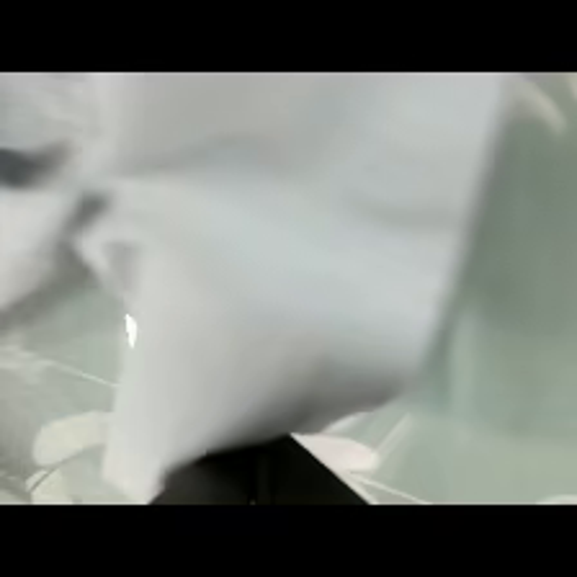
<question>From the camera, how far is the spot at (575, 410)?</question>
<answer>15.9 cm</answer>
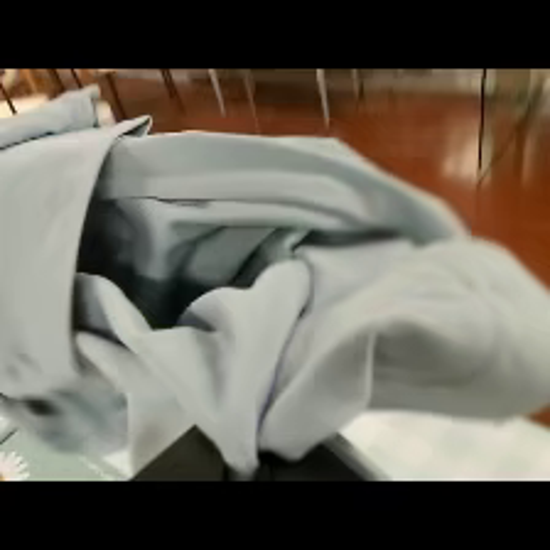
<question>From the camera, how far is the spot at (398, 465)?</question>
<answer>74.2 cm</answer>
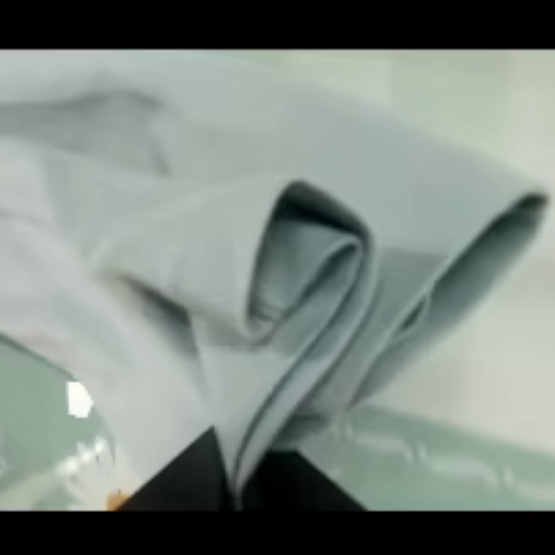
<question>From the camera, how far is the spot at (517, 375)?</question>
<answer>23.7 cm</answer>
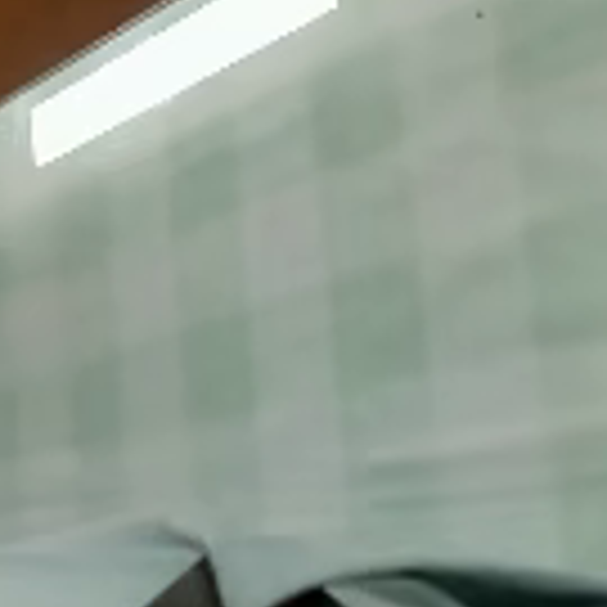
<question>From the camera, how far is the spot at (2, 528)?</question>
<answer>50.0 cm</answer>
